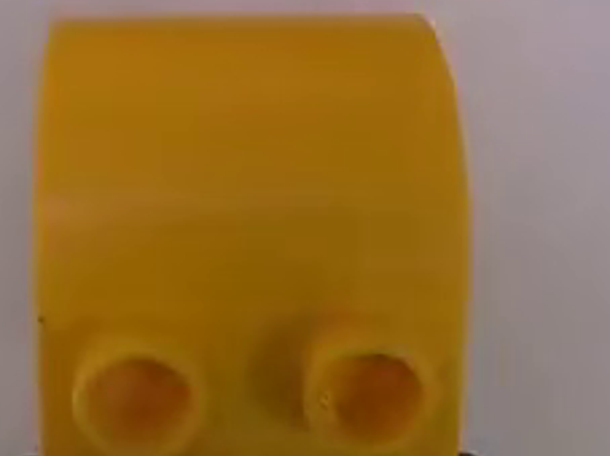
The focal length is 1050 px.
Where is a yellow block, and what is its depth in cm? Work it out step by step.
Position in the image: (251, 181)
Edges: (36, 362), (463, 362)
Span in pixels = 463 - 36 = 427 px
Physical span: about 3.1 cm
Depth = focal length * physical span / span in pixels = 1050 * 3.1 / 427 = 7.6 cm
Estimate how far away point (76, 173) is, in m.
0.074
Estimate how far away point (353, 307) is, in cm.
7.5
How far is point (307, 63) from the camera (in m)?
0.080
